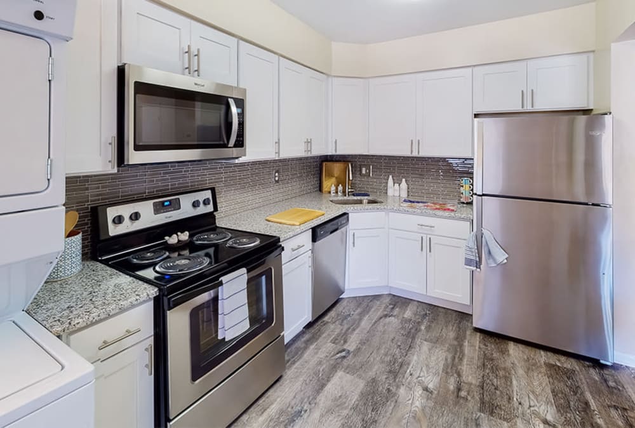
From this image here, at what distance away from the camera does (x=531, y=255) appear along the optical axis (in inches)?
97.5

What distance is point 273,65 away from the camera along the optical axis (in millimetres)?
2650

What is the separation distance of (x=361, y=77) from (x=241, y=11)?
1.63 m

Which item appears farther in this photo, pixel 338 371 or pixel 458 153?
pixel 458 153

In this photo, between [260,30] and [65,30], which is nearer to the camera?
[65,30]

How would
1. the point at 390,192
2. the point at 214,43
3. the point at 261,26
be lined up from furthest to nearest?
the point at 390,192, the point at 261,26, the point at 214,43

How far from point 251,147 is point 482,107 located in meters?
2.03

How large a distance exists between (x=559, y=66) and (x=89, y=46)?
317cm

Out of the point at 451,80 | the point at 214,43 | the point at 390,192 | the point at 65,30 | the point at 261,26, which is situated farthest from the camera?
the point at 390,192

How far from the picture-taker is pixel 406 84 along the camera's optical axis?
3414 millimetres

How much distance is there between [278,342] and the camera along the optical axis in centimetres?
215

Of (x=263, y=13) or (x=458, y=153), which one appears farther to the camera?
(x=458, y=153)

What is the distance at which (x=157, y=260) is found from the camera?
1.77 m

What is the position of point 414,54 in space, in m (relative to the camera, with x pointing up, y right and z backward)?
(1.50, 0.92, -3.34)

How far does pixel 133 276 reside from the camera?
1.56m

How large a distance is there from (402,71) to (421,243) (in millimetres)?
1657

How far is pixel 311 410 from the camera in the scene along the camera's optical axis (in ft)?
6.41

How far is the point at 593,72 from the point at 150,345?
3.43 meters

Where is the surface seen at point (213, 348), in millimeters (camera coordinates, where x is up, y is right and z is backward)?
(-639, -491, -1677)

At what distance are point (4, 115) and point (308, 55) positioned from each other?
2.55 metres

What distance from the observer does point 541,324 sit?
2504 millimetres

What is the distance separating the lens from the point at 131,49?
1.63 meters

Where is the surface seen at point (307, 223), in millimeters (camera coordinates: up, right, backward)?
(-67, -72, -2588)
